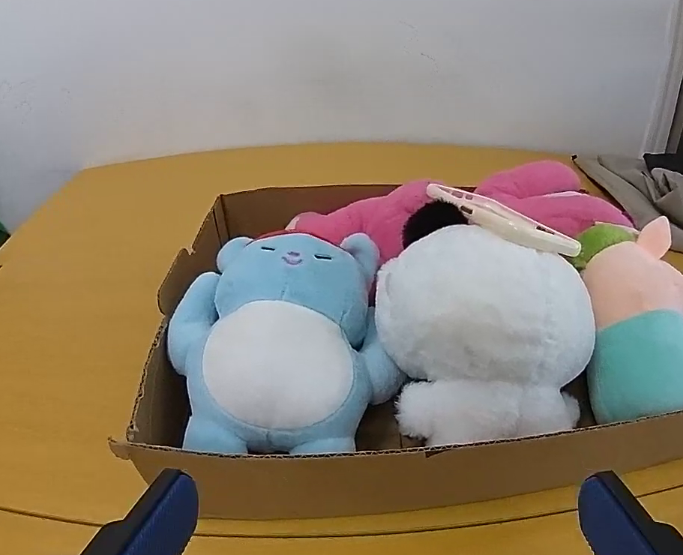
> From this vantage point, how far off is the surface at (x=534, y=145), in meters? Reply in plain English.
From the viewpoint of this photo, the surface at (x=534, y=145) is 0.927m away.
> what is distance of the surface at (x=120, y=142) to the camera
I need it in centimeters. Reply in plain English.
From where the picture was taken, the surface at (x=120, y=142) is about 90.4cm away.
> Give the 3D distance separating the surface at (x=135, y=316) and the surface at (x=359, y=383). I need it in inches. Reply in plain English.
As the crow flies, the surface at (x=135, y=316) to the surface at (x=359, y=383) is 11.8in.
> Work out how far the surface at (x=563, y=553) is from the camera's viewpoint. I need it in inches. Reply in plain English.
The estimated depth of the surface at (x=563, y=553) from the camera is 9.6in.
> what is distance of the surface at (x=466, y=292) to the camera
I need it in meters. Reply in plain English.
Seen from the camera, the surface at (x=466, y=292) lies at a depth of 0.268m.
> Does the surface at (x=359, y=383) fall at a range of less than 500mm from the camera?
Yes.
